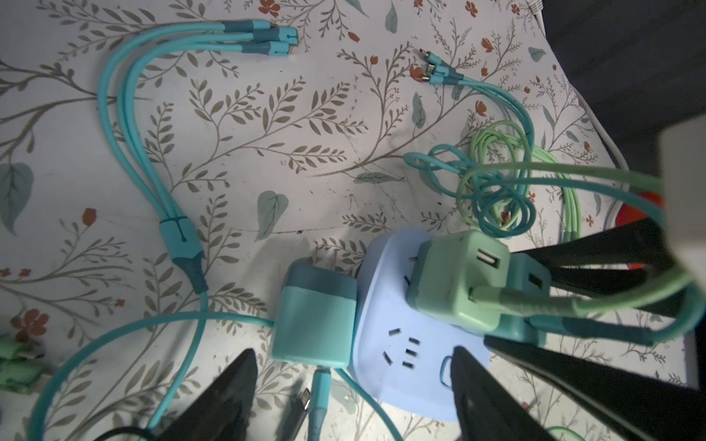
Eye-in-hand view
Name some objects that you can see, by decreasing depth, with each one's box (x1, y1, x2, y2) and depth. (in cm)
- light green cable: [467, 121, 581, 241]; 22.3 cm
- white power socket: [351, 230, 490, 421]; 14.3 cm
- teal splitter cable: [118, 32, 289, 429]; 13.2 cm
- teal audio cable: [28, 20, 298, 441]; 13.1 cm
- teal splitter cable: [99, 21, 282, 429]; 13.1 cm
- teal charger block: [271, 264, 357, 368]; 12.7 cm
- teal charger block: [485, 253, 551, 347]; 12.2 cm
- green plastic connector: [407, 230, 510, 331]; 12.2 cm
- teal splitter cable: [307, 366, 331, 441]; 12.1 cm

